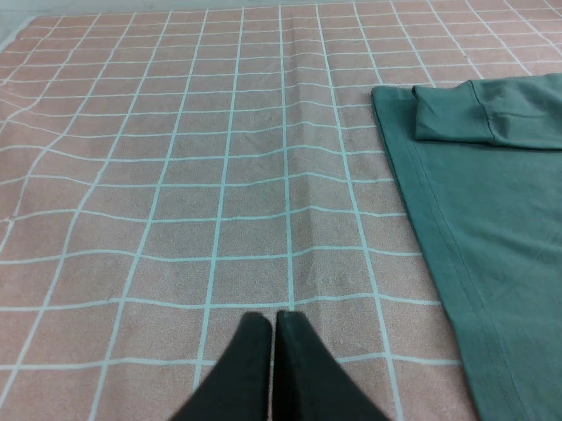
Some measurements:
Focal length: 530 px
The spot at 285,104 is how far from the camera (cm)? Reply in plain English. In this image, the depth of the spot at 285,104 is roughly 48.5 centimetres.
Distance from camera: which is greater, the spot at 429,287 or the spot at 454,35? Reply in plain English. Seen from the camera, of the spot at 429,287 and the spot at 454,35 the further one is the spot at 454,35.
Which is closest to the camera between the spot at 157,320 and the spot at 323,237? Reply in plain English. Of the spot at 157,320 and the spot at 323,237, the lower depth value goes to the spot at 157,320.
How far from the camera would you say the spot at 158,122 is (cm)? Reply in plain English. The spot at 158,122 sits 46.7 centimetres from the camera.
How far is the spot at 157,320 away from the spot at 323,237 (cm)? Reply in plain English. A straight line from the spot at 157,320 to the spot at 323,237 would be 11.6 centimetres long.
